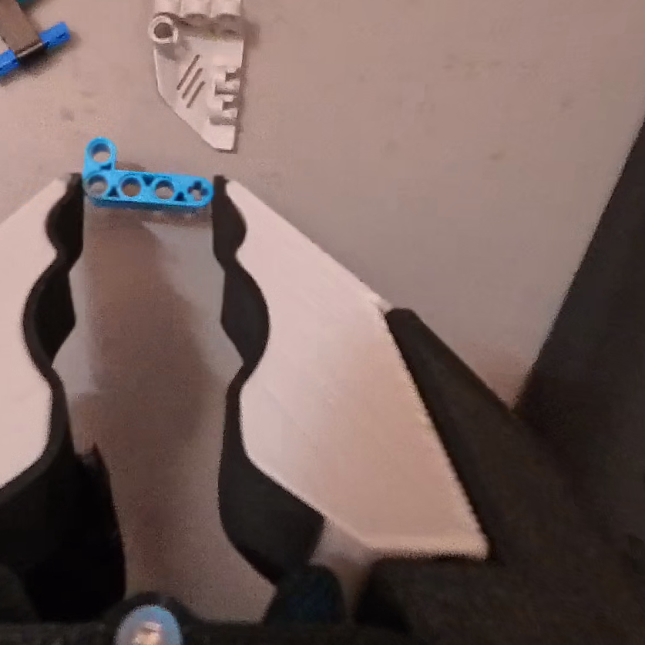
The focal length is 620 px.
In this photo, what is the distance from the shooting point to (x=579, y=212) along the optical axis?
0.201 metres

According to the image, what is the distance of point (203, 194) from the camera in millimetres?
147

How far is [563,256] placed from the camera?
19.9cm

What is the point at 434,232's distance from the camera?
0.609 feet

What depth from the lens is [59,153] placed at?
0.148m

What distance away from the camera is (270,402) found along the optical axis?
0.081 metres

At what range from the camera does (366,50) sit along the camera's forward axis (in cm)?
17.8

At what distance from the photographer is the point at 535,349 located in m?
0.196
